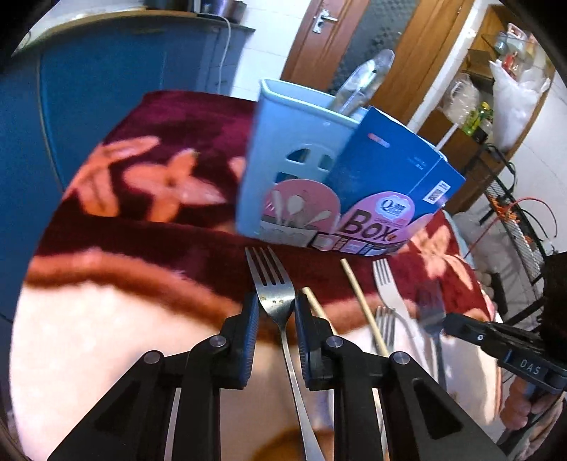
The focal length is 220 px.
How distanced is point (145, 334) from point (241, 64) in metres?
1.523

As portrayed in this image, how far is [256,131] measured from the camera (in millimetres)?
114

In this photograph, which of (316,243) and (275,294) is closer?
(275,294)

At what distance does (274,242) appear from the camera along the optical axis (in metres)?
0.175

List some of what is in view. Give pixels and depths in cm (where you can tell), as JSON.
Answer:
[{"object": "white utensil holder", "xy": [284, 149], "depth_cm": 11.6}, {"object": "clear utensil", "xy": [361, 82]}, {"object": "metal fork", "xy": [273, 284], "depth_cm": 12.6}, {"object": "cluttered shelf", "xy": [496, 89]}, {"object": "wooden door", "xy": [354, 43]}]

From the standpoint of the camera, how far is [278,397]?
0.107 m

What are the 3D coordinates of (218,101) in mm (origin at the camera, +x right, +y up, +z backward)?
(-106, 248, -316)

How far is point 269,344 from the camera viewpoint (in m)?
0.126

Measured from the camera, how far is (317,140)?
11.0 cm

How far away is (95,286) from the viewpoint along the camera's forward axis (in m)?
0.106

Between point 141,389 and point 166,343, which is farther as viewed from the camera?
point 166,343

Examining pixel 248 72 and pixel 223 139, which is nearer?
pixel 223 139

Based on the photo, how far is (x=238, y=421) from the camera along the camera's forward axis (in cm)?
9.2

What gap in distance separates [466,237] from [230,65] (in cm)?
139.3

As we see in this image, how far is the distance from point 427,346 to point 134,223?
275mm

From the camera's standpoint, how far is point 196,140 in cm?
22.5

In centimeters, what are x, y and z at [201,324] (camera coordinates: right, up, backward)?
(-4.7, -4.9, -12.0)

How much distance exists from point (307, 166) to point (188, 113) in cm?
25.0
